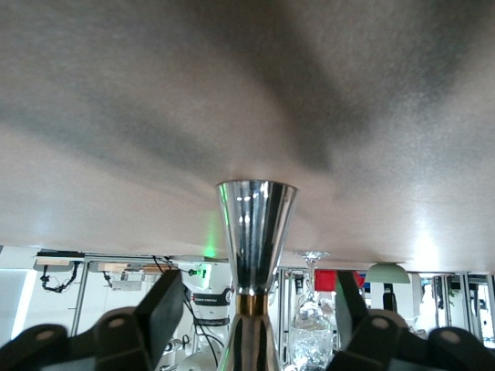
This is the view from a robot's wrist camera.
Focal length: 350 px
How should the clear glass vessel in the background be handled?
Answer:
Grip it gently and avoid knocking it, because glass can break.
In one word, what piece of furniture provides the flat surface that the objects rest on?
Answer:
Table
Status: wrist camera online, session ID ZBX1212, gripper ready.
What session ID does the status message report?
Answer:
The session ID is ZBX1212.
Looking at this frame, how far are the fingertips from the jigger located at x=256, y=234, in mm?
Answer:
31
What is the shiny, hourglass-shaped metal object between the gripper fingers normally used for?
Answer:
Measuring liquids for drinks
